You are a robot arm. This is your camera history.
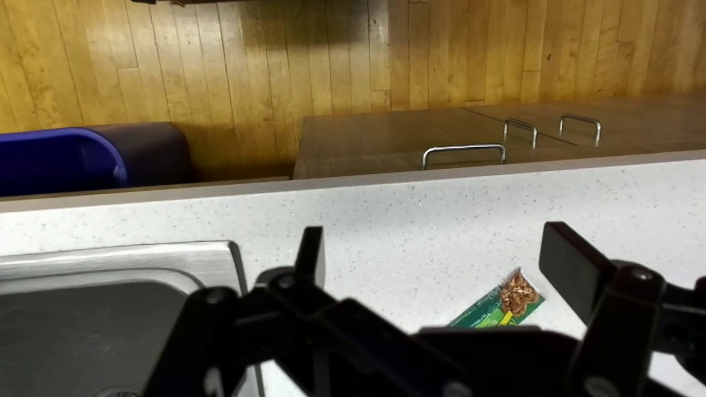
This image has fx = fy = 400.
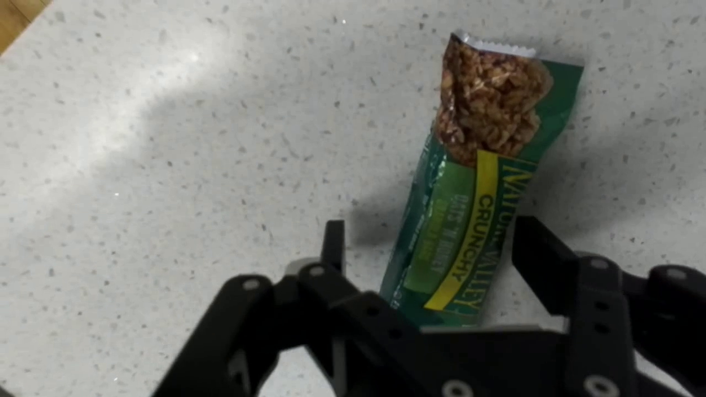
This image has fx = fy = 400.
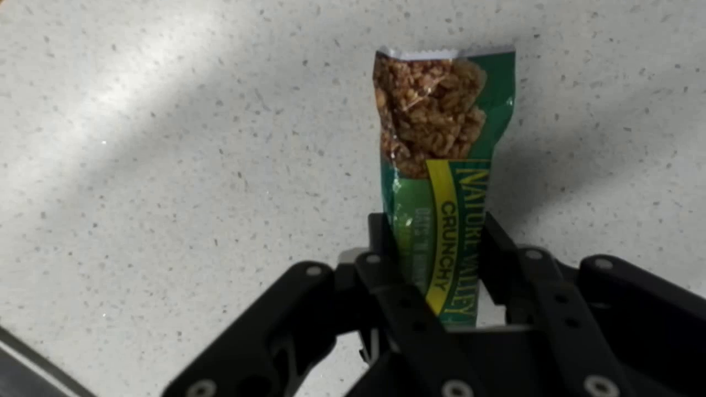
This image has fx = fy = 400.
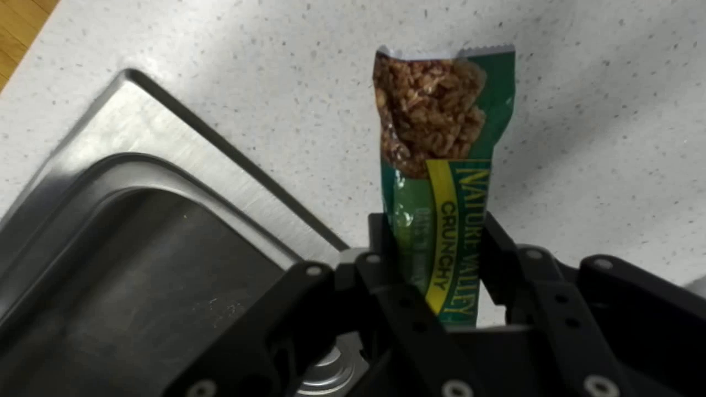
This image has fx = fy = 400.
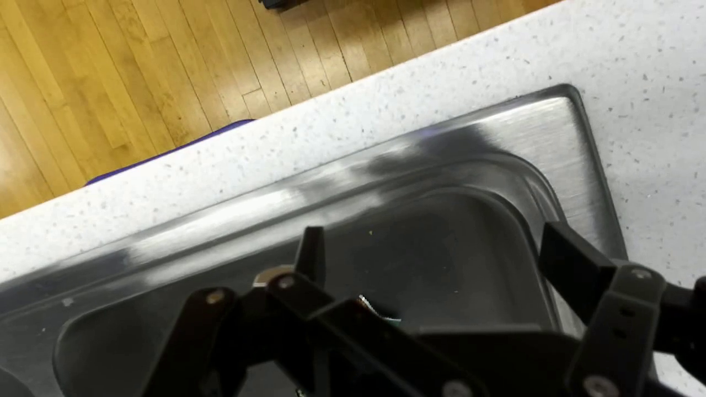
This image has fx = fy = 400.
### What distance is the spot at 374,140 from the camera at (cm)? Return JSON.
{"result_cm": 24.3}

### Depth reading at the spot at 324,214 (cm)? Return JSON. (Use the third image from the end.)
{"result_cm": 20.4}

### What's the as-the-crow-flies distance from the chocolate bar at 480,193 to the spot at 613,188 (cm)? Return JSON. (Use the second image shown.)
{"result_cm": 6.8}

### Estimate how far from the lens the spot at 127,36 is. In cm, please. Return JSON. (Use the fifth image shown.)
{"result_cm": 107.8}

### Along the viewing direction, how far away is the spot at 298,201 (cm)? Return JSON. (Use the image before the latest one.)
{"result_cm": 26.0}

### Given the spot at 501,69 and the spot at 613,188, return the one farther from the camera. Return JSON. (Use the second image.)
{"result": "spot at 613,188"}

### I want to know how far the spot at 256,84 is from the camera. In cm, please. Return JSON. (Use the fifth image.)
{"result_cm": 108.8}

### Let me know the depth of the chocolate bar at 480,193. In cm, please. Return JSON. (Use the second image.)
{"result_cm": 14.4}

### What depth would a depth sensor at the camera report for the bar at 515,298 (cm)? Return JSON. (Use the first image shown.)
{"result_cm": 41.2}

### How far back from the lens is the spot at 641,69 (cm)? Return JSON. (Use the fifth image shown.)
{"result_cm": 22.6}

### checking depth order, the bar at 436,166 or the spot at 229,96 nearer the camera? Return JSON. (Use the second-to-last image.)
{"result": "bar at 436,166"}

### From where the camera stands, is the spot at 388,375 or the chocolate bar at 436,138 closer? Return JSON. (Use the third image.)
{"result": "spot at 388,375"}

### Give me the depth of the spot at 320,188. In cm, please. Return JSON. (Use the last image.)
{"result_cm": 25.0}

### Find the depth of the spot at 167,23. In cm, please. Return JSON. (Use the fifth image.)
{"result_cm": 106.5}

